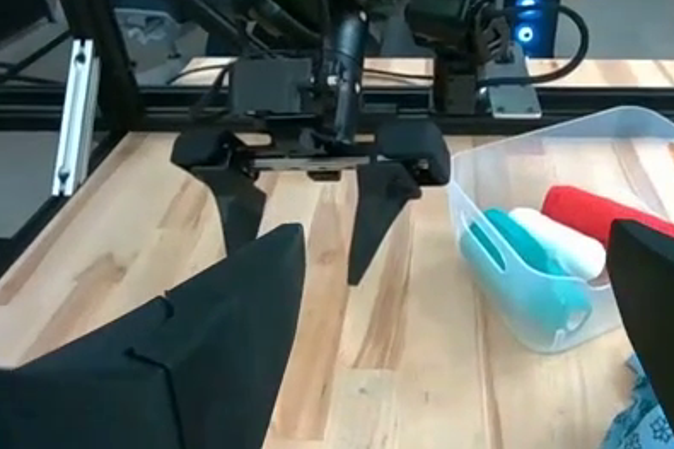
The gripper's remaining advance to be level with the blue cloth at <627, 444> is 11 centimetres.
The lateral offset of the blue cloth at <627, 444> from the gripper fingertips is 9 centimetres to the right.
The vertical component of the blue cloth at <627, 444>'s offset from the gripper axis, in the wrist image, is 17 centimetres down.
